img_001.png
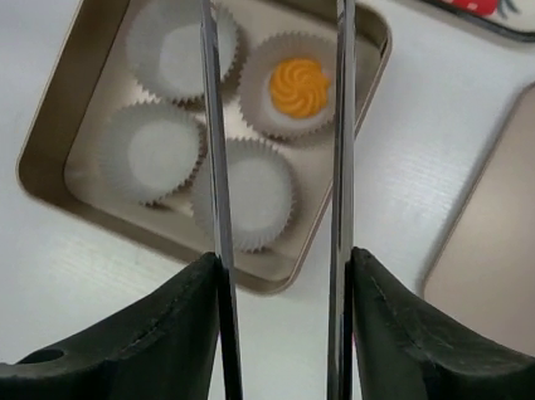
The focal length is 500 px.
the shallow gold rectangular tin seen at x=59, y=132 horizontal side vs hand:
Left
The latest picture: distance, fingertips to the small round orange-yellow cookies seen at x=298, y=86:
205 millimeters
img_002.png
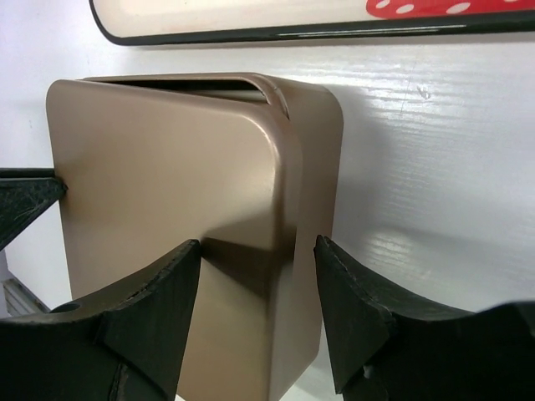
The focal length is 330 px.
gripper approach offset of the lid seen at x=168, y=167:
28 millimeters
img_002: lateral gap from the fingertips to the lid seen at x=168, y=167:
40 millimeters left
